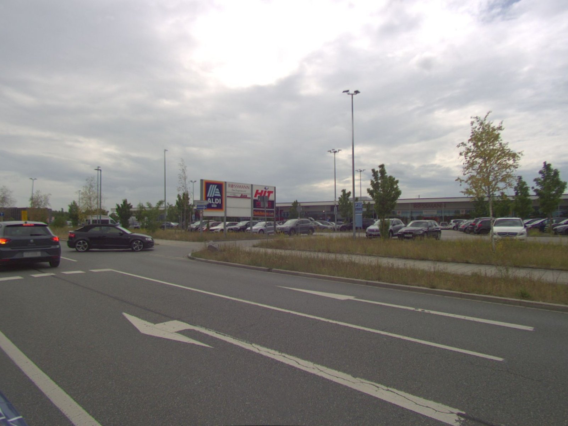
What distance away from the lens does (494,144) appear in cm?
1342

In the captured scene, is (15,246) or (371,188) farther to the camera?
(371,188)

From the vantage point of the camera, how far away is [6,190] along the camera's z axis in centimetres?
6492

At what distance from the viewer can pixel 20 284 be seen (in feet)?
25.5

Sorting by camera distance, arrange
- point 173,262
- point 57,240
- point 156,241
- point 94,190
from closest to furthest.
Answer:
point 57,240 → point 173,262 → point 156,241 → point 94,190

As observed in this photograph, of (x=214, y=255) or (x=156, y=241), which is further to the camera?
(x=156, y=241)

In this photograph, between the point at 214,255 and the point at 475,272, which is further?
the point at 214,255

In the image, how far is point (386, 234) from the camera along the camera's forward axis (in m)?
23.6

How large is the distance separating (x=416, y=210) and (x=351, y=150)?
59.9 m

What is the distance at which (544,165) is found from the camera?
3044 cm

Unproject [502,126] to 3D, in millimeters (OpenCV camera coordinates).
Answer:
(8199, -3166, 13752)

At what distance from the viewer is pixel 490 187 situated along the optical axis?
14.1 meters

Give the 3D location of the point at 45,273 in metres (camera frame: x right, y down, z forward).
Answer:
(-6.69, 1.64, 9.61)

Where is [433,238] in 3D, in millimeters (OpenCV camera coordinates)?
(8294, 1367, 20184)

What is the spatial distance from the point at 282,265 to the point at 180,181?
20.5 metres

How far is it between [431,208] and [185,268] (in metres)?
76.3

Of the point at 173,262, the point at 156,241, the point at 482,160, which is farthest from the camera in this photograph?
the point at 156,241

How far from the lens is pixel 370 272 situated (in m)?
9.72

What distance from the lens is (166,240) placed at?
27848mm

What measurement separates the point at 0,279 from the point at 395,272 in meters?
10.2

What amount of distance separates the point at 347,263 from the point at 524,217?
115ft

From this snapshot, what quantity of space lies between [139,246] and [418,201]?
2679 inches

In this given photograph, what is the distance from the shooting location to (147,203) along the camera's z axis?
32113 mm
